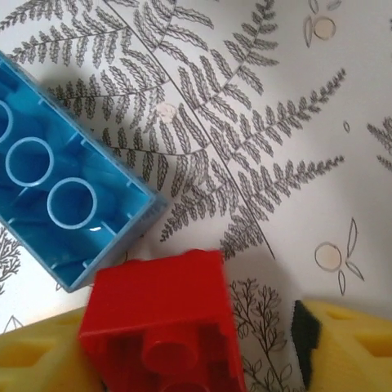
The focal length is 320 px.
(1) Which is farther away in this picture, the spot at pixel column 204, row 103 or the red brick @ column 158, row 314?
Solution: the spot at pixel column 204, row 103
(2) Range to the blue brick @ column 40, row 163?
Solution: 8.9cm
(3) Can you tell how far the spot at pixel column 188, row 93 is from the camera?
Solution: 10.4cm
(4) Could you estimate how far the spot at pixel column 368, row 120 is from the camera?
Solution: 9.8cm
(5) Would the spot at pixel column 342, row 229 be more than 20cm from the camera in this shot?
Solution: no
